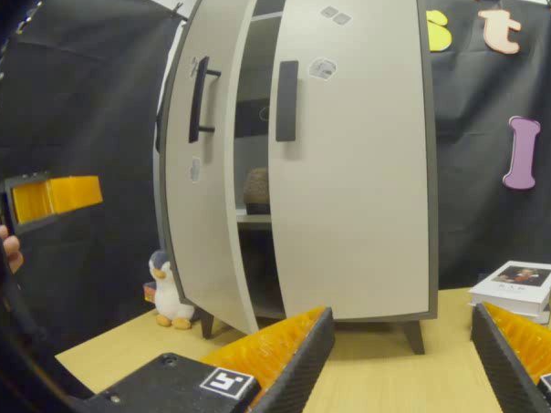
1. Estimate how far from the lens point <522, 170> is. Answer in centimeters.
69.2
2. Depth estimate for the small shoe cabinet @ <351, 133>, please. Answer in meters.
0.425
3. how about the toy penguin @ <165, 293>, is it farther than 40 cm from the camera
yes
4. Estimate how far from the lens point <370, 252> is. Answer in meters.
0.440
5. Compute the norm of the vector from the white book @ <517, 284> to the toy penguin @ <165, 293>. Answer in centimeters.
85.4
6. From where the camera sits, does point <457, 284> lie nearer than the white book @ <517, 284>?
no
